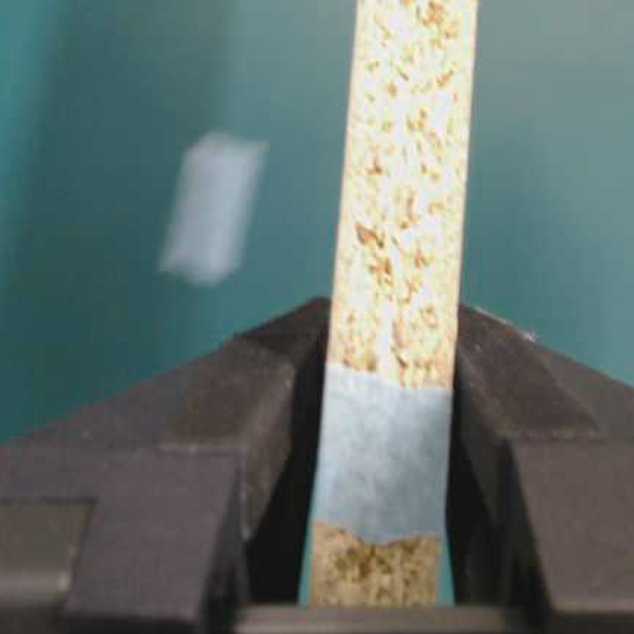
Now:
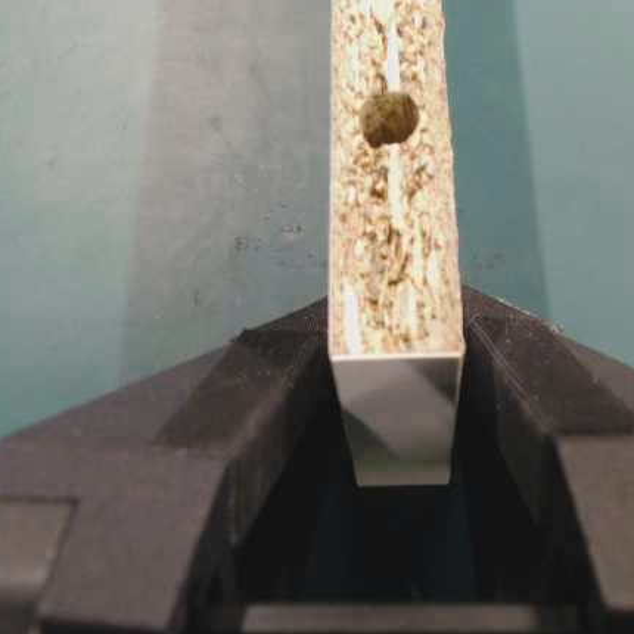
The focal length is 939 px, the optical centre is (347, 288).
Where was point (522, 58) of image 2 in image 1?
out of view
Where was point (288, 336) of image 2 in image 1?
on the gripper
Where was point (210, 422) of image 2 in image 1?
on the gripper
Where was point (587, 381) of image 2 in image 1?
on the gripper
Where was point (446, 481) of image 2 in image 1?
out of view
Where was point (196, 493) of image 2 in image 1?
on the gripper
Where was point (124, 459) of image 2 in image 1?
on the gripper
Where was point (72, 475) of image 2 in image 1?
on the gripper
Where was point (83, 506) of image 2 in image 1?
on the gripper
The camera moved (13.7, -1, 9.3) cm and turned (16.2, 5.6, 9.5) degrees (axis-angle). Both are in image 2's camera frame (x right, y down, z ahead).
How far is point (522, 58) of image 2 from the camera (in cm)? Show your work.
Same point in image 1: out of view, so can't triangulate
Depth by eye ≈ 17.5 cm
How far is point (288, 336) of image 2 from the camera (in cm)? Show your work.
Same point in image 1: it moves with the camera, so can't triangulate
Depth by eye ≈ 12.1 cm
